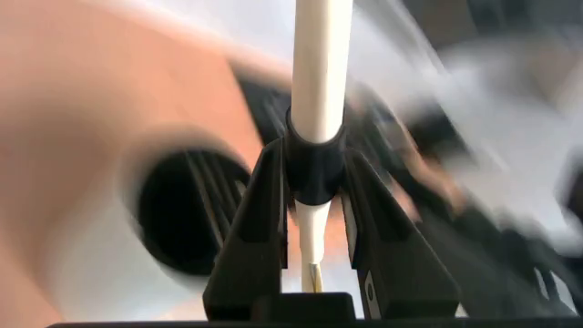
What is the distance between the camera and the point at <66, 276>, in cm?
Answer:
30.5 cm
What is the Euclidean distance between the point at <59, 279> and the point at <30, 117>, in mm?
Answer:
202 mm
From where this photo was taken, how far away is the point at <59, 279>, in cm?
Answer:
30.6 cm
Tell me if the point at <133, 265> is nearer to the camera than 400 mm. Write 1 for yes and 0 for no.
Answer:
1
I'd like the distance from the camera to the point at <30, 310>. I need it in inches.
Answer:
11.0 in
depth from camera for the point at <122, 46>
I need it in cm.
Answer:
47.9 cm
